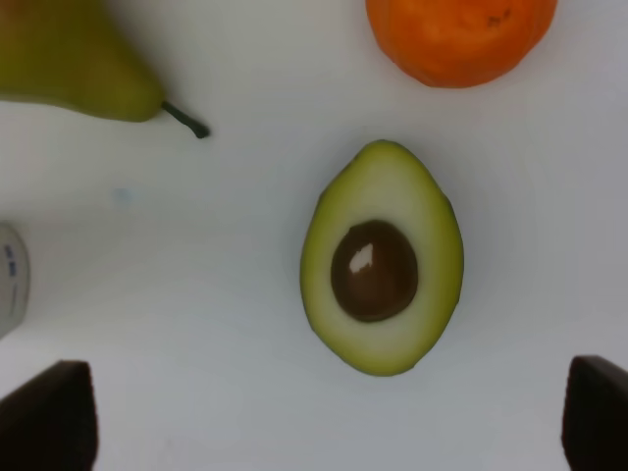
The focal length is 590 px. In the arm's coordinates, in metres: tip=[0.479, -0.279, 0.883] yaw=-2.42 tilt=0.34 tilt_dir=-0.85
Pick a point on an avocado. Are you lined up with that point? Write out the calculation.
Avocado: at (382, 257)
Spot straight below the gripper: (325, 297)
Error right in the image: about 0.022 m
Error up in the image: about 0.018 m
Image right, in the arm's axes = (cos(yaw), sin(yaw)) = (cos(-2.42), sin(-2.42)) = (-0.751, -0.661)
Image up, in the arm's axes = (-sin(yaw), cos(yaw)) = (0.661, -0.751)
Move = error right * image right + error up * image up = 0.022 * (-0.751, -0.661) + 0.018 * (0.661, -0.751) = (-0.005, -0.028) m
New position = tip + move = (0.479, -0.279) + (-0.005, -0.028) = (0.474, -0.307) m
Length of the move = sqrt((-0.005)^2 + (-0.028)^2) = 0.028 m
Lined up (within 0.02 m)? 0.028 >= 0.02, so no
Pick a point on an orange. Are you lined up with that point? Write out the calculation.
Orange: at (461, 34)
Spot straight below the gripper: (325, 297)
Error right in the image: about 0.051 m
Error up in the image: about 0.100 m
Image right, in the arm's axes = (cos(yaw), sin(yaw)) = (cos(-2.42), sin(-2.42)) = (-0.751, -0.661)
Image up, in the arm's axes = (-sin(yaw), cos(yaw)) = (0.661, -0.751)
Move = error right * image right + error up * image up = 0.051 * (-0.751, -0.661) + 0.100 * (0.661, -0.751) = (0.028, -0.109) m
New position = tip + move = (0.479, -0.279) + (0.028, -0.109) = (0.507, -0.388) m
Length of the move = sqrt(0.028^2 + (-0.109)^2) = 0.113 m
Lined up (within 0.02 m)? 0.113 >= 0.02, so no
